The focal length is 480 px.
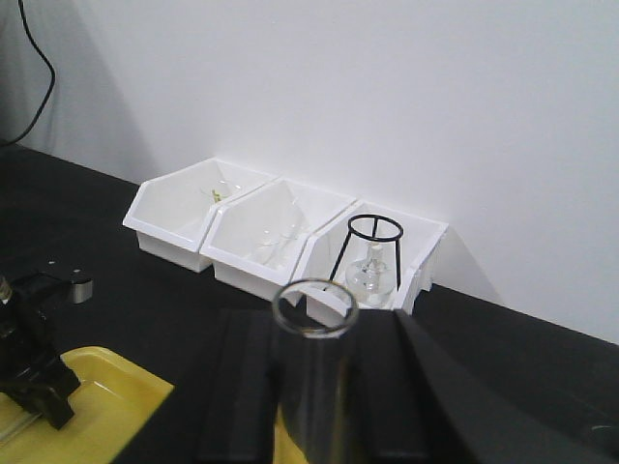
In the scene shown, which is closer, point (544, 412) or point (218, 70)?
point (544, 412)

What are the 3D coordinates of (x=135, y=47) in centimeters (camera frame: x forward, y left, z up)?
(94.9, 34.4, 33.8)

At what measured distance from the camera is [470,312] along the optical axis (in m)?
0.746

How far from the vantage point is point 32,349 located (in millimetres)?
447

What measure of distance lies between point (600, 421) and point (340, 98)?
0.567 meters

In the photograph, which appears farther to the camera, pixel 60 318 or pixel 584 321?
pixel 584 321

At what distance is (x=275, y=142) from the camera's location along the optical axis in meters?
0.872

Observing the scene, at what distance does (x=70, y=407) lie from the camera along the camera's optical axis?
483 millimetres

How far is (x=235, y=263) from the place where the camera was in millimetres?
698

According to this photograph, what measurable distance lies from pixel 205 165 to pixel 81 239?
0.832 ft

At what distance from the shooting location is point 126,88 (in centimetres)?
100.1

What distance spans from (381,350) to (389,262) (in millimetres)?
607

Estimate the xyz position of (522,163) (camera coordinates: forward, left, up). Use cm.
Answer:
(68.5, -30.3, 7.8)

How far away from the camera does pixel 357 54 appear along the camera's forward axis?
2.438 ft

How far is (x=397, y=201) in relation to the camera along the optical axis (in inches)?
31.38

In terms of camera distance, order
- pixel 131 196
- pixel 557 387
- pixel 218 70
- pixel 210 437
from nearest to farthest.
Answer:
pixel 210 437 < pixel 557 387 < pixel 218 70 < pixel 131 196

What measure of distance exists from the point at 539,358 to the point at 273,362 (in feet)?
2.205

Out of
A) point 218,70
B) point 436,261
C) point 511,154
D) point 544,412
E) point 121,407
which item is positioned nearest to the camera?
point 121,407

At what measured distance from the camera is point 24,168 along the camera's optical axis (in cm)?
111.5

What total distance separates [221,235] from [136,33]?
47.6cm

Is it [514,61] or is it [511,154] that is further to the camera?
[511,154]

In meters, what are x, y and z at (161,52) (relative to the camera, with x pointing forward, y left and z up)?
(0.923, 0.287, 0.319)

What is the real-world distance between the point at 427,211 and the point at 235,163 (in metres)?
0.382
